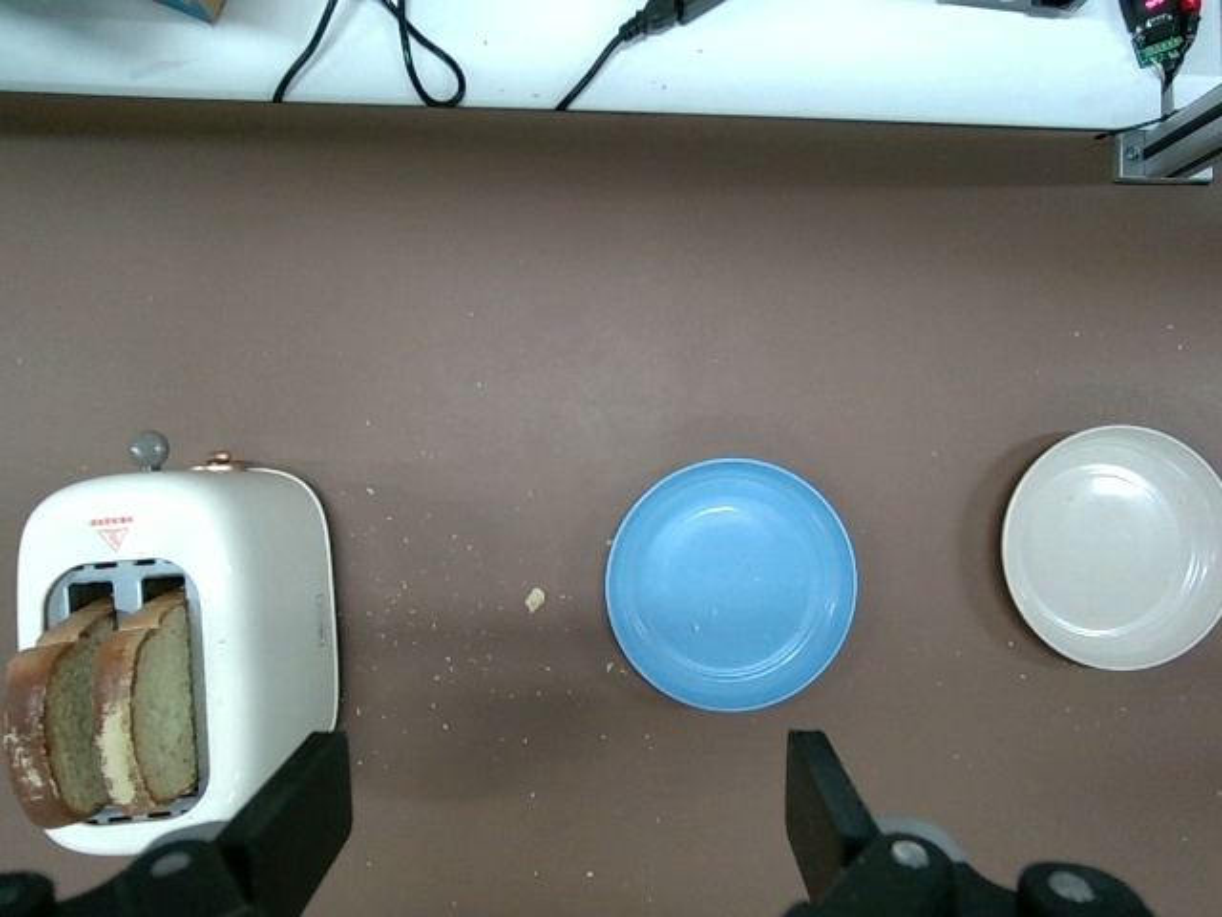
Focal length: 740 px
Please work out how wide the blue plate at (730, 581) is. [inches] Approximately 7.8 inches
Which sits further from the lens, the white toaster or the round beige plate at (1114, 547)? The round beige plate
